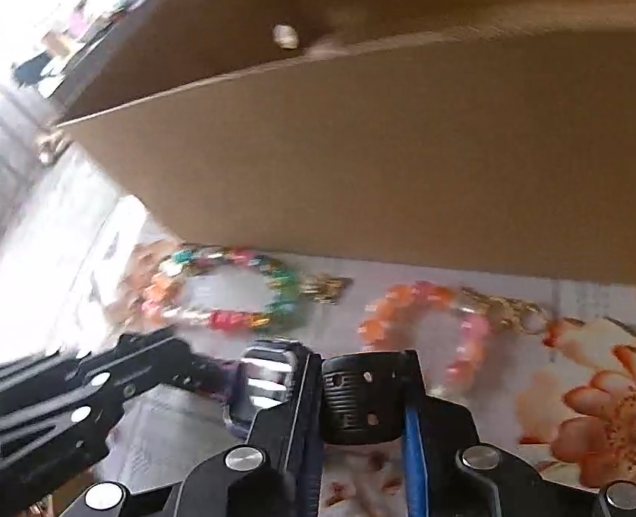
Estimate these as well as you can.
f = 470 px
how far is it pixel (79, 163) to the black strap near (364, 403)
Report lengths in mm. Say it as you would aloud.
Two thousand eleven millimetres
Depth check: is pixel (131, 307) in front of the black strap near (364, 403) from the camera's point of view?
No
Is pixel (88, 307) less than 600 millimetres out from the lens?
Yes
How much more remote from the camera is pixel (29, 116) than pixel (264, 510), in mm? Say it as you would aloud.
Two thousand seventy-two millimetres
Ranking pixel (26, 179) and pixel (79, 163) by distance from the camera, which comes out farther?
Pixel (26, 179)
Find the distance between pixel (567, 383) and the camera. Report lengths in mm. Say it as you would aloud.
One hundred seventeen millimetres
